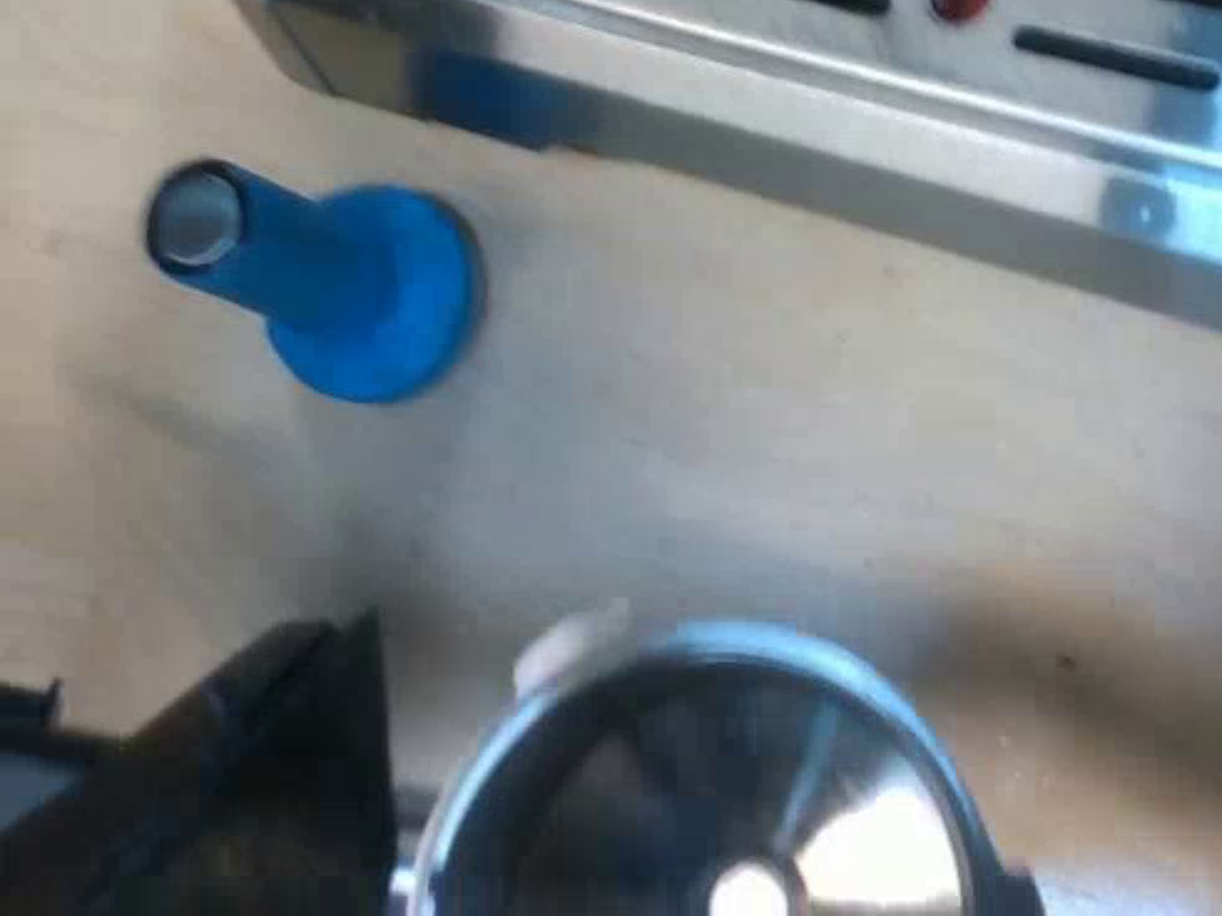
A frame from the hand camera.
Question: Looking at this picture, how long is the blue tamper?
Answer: 7.0 cm

